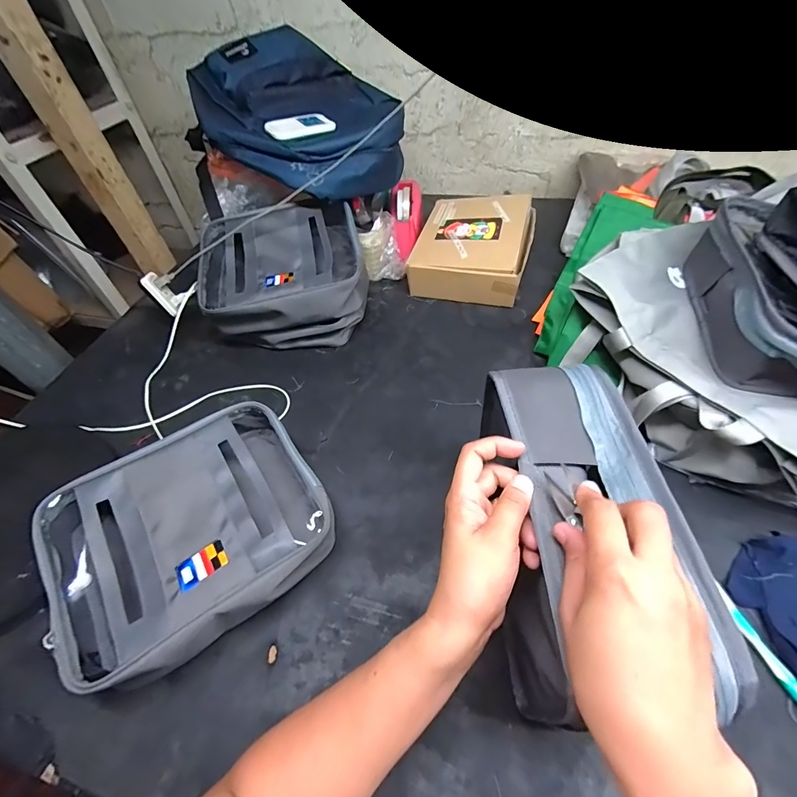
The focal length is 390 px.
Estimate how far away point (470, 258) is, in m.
0.743
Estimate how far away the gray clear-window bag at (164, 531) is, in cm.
44.7
